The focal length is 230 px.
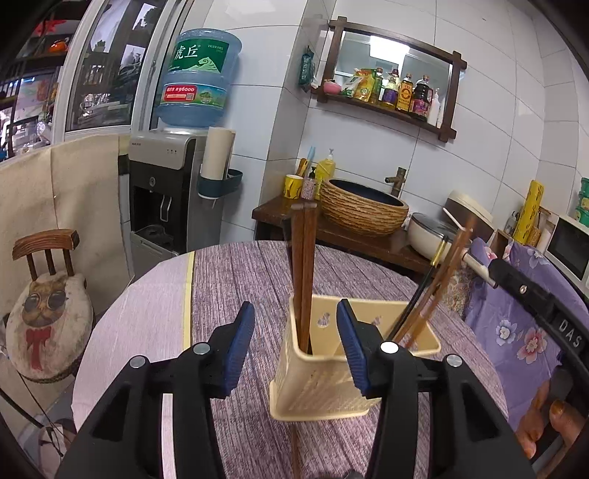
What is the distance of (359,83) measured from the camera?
84.2 centimetres

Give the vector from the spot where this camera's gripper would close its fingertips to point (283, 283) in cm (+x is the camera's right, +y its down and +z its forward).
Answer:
(-2.5, 3.9, 33.2)

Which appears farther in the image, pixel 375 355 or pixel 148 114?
pixel 148 114

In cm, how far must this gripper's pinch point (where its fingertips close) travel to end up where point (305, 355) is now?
4.1

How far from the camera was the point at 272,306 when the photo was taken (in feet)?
1.301

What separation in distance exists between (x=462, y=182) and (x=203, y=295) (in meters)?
1.292

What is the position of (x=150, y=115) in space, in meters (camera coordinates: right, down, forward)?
(-0.608, -0.556, 0.683)

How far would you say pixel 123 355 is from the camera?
0.218 meters

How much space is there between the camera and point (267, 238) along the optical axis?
93.3cm

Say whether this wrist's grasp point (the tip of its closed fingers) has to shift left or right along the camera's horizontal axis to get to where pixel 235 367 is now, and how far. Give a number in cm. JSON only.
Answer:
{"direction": "left", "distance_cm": 2.3}

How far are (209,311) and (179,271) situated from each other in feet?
0.405

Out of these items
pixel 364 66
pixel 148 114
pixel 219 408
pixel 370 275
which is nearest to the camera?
pixel 219 408

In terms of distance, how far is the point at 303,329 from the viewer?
0.541 feet

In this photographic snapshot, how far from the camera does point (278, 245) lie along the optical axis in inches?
23.82

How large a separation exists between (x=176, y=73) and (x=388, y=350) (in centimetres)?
86.4

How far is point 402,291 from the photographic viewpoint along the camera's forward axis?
532mm

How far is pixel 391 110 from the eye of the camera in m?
0.851

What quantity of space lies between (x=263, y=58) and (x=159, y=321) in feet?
3.005

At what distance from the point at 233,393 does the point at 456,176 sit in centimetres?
131.1

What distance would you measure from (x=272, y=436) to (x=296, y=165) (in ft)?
3.861

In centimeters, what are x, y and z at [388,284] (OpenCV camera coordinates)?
(24.4, 9.6, 55.2)

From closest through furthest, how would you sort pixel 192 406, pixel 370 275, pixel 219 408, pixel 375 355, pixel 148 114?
pixel 192 406 < pixel 375 355 < pixel 219 408 < pixel 370 275 < pixel 148 114

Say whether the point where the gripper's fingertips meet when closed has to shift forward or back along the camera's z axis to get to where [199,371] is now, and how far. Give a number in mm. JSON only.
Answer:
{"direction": "back", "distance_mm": 67}

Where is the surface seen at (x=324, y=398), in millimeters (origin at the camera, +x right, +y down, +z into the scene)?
(29, 148, 185)

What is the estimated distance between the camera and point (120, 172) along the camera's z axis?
64.7 cm

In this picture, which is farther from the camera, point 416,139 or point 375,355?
point 416,139

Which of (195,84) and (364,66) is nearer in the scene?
(195,84)
